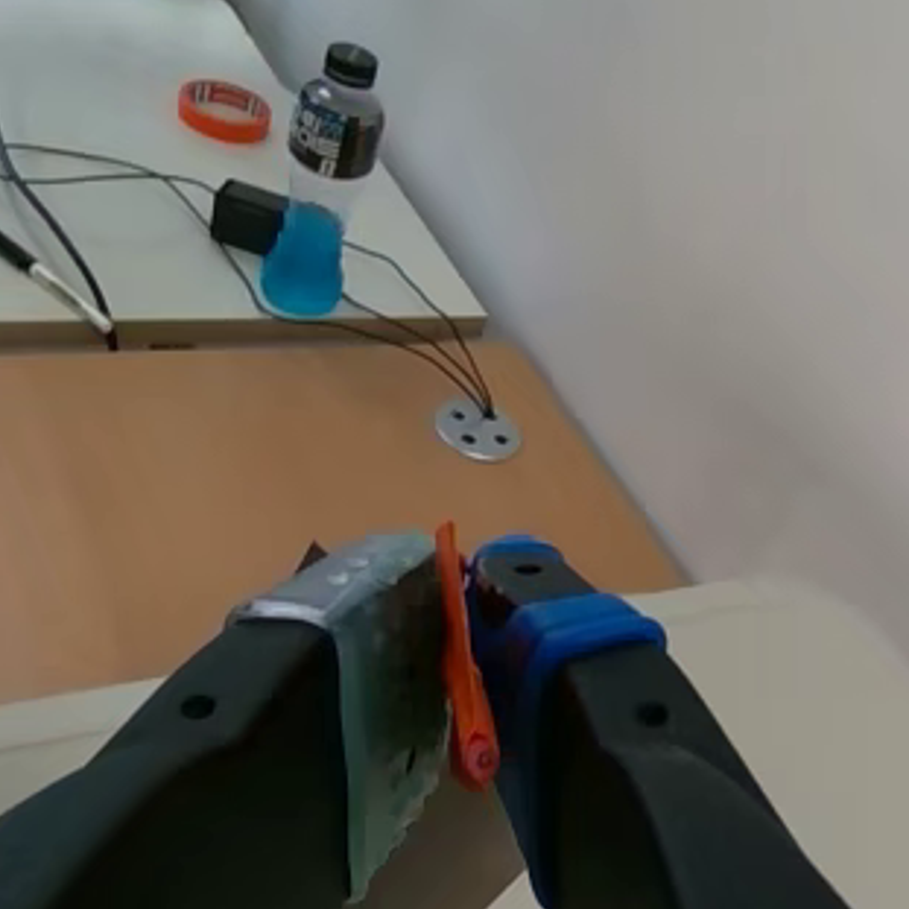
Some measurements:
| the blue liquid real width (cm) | 6.2 |
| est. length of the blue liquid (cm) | 9.2 |
